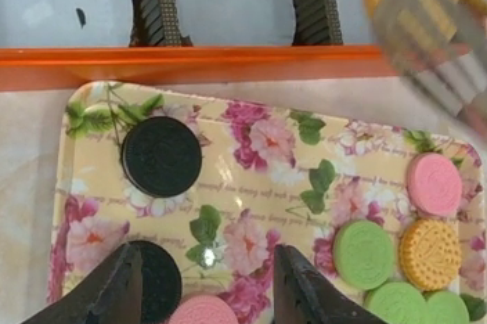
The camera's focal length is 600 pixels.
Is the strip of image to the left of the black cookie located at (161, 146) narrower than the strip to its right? yes
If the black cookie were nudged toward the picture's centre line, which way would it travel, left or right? right
